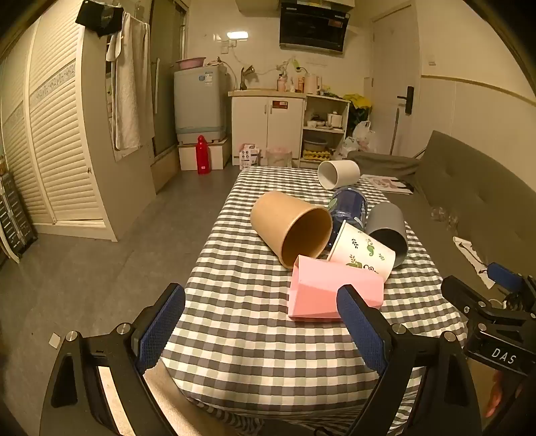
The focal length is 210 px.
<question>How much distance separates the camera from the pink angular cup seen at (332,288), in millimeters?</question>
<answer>About 177 millimeters</answer>
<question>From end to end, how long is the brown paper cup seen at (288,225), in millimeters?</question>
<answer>About 112 millimeters</answer>
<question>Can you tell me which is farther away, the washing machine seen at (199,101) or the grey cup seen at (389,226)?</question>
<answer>The washing machine</answer>
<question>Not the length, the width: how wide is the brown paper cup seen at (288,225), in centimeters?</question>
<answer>About 8.0 centimeters</answer>
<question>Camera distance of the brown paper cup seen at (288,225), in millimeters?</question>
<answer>About 228 millimeters</answer>
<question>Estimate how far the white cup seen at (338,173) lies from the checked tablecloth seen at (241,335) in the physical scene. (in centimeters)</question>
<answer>About 40.8 centimeters</answer>
